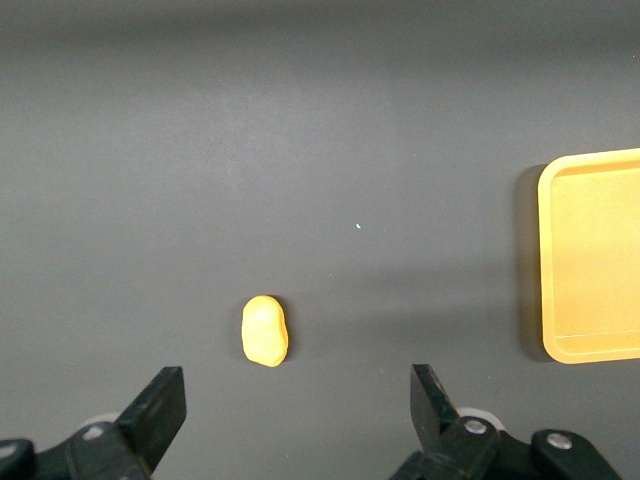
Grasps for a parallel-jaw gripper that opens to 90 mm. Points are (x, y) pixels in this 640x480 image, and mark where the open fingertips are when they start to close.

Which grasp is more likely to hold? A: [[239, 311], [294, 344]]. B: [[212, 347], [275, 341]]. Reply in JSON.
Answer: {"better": "A", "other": "finger_hits_object"}

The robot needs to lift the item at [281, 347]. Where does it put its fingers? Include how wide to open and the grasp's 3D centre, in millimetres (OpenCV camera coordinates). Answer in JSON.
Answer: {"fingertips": [[237, 332], [295, 325]], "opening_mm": 78, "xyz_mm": [-75, 112, 514]}

